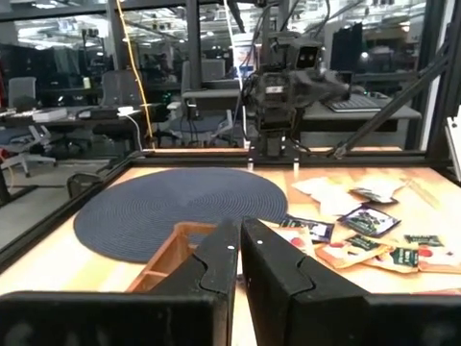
Operator: The wooden tray seen at (176, 249) — how far ahead of the fingertips along the approach axis, in cm?
Robot: 22.9 cm.
Operator: side-to-side offset of the packet seen at (347, 253) from fingertips
(Unit: cm)
Robot: Right 16.0 cm.
Operator: Along the tool's pointing axis, how far past the tip is the packet seen at (347, 253), in cm?
Robot: 24.1 cm.
Operator: The gripper needs to line up with the wooden tray seen at (176, 249); what side-to-side move does that take, in cm?
Robot: Left 5.5 cm.
